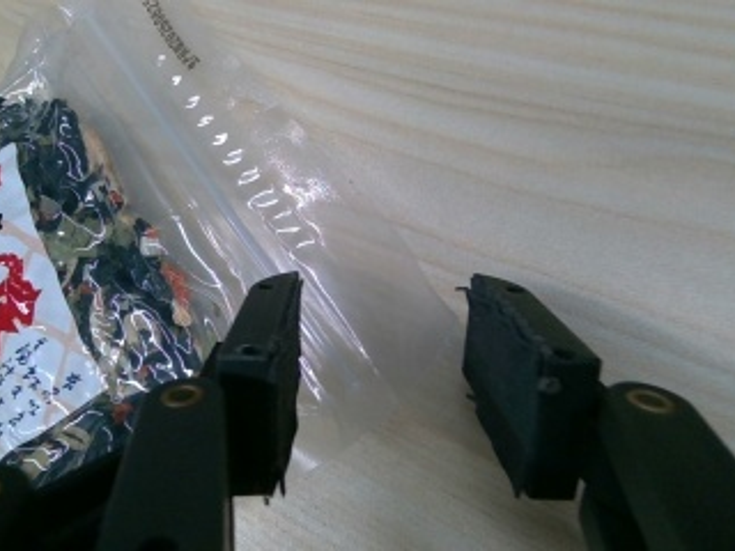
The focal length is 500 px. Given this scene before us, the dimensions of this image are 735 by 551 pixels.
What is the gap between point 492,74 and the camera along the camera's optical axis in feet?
0.459

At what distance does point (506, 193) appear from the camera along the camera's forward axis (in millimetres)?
129

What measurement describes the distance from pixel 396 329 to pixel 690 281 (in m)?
0.066

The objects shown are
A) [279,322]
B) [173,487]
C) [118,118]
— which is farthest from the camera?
[118,118]

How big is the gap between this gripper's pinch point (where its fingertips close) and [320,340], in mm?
22

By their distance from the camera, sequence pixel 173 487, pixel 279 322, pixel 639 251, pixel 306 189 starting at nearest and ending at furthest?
pixel 173 487 → pixel 279 322 → pixel 639 251 → pixel 306 189

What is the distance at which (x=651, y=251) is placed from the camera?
11.8cm

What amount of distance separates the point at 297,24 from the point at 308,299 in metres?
0.093

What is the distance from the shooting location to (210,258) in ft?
0.469

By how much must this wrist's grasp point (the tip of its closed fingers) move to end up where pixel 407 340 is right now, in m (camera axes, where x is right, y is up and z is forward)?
(0.008, -0.007, 0.011)

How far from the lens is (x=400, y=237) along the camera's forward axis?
132 millimetres

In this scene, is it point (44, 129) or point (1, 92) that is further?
point (1, 92)

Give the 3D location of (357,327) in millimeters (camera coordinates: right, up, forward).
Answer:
(-3, -13, 127)

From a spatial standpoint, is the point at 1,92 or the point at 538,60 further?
the point at 1,92

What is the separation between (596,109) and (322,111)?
2.91 inches

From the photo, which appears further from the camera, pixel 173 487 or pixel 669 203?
pixel 669 203

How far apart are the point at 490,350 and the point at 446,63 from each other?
0.304 ft

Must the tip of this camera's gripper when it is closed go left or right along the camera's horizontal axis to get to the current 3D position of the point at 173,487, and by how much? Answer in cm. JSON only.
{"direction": "left", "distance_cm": 2.2}

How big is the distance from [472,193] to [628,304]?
0.045 meters

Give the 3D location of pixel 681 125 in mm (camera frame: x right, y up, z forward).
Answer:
(75, 36, 125)

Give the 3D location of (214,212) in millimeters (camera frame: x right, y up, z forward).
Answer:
(-46, 19, 147)

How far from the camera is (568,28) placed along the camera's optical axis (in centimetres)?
13.9

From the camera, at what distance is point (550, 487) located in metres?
0.075

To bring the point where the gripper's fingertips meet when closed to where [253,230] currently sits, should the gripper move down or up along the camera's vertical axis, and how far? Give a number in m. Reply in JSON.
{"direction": "up", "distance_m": 0.022}

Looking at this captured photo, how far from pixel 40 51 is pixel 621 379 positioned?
0.749 ft

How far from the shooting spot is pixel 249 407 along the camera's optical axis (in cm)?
7.1

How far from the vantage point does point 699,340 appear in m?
0.111
